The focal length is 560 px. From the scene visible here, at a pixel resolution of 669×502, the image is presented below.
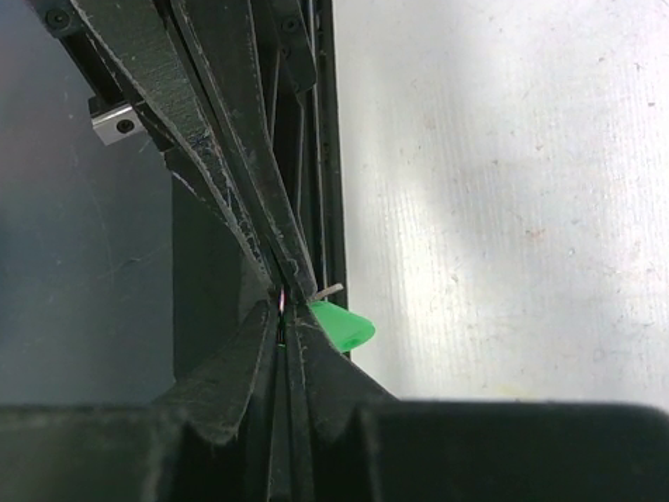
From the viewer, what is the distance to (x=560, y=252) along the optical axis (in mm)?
338

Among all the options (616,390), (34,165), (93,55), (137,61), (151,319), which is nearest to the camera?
(137,61)

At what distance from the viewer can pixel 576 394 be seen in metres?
0.326

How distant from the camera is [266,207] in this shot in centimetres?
13.5

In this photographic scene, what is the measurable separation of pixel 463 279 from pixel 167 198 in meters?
0.260

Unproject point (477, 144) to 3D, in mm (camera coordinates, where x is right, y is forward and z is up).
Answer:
(92, 366, 69)

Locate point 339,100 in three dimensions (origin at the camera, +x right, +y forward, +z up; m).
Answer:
(0.003, 0.414, 0.112)

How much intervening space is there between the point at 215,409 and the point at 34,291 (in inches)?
21.28

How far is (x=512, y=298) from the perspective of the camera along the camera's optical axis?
34.6 cm

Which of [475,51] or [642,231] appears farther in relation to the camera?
[475,51]

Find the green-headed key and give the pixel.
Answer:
(346,328)

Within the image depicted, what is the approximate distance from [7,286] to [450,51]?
1.601ft

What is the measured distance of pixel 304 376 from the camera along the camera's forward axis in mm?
94

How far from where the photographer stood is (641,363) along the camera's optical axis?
314mm

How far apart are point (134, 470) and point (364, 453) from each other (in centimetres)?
1.6

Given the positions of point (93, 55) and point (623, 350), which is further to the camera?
point (623, 350)

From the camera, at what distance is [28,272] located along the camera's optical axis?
54.3 cm

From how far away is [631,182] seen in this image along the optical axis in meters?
0.327
